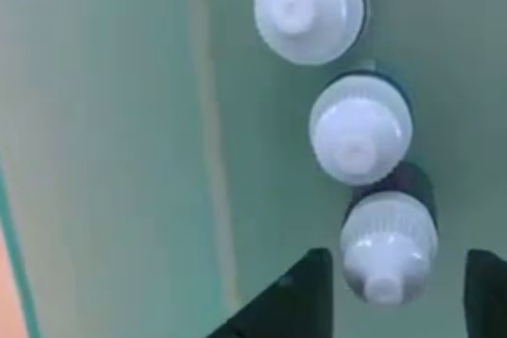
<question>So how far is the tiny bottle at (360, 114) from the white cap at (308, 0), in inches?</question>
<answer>0.7</answer>
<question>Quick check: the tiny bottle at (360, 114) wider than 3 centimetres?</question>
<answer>no</answer>
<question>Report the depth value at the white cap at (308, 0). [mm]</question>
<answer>84</answer>
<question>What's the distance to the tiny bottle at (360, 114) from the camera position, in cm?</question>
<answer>9.0</answer>
